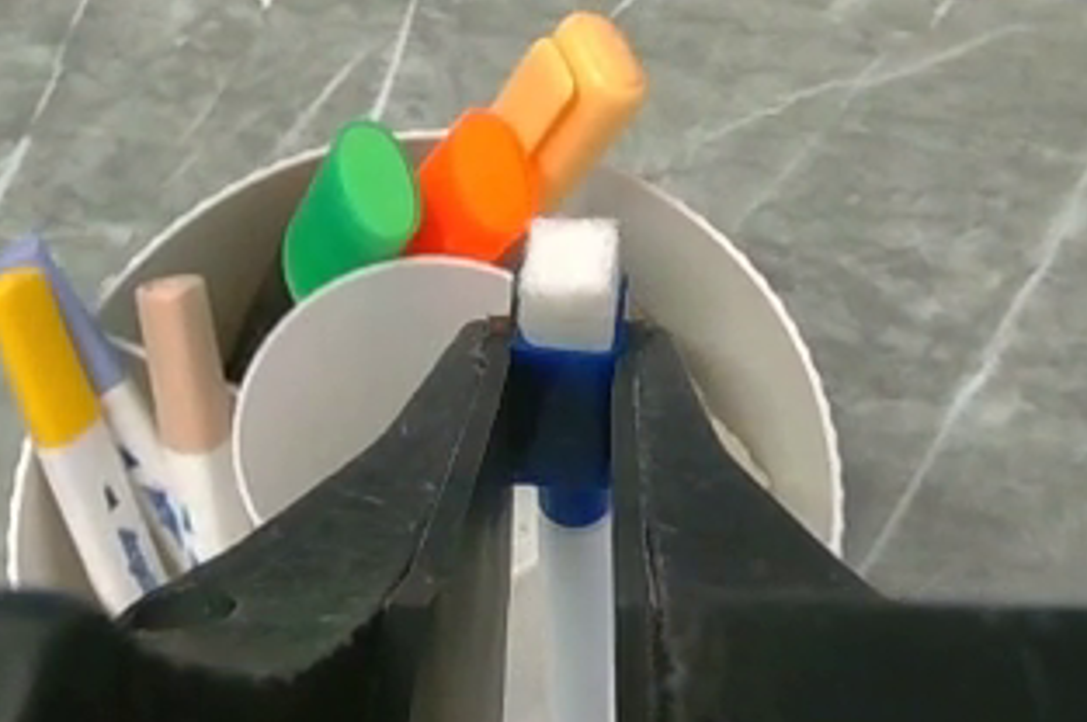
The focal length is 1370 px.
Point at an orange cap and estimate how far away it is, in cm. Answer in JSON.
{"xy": [474, 182], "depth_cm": 24.4}
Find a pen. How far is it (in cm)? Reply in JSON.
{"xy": [95, 501], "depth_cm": 24.4}
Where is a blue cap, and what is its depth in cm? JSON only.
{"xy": [105, 369], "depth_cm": 24.7}
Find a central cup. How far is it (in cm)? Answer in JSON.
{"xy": [692, 282], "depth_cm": 28.5}
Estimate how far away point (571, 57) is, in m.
0.250
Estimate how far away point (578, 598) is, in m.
0.158
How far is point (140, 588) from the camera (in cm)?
24.5
